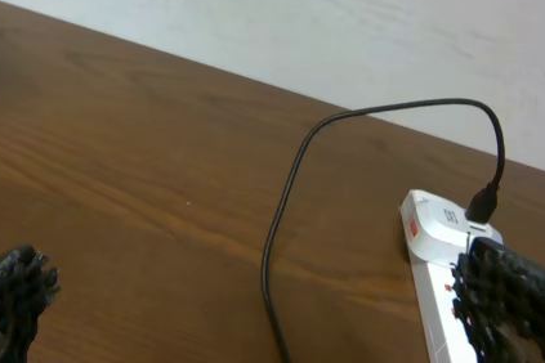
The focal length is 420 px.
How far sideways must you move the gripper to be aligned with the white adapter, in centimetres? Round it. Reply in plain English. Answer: Measured left/right from the fingertips, the white adapter sits 15 cm right.
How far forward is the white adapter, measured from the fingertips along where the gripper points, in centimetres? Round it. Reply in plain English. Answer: The approach-axis offset between the TCP and the white adapter is 19 cm.
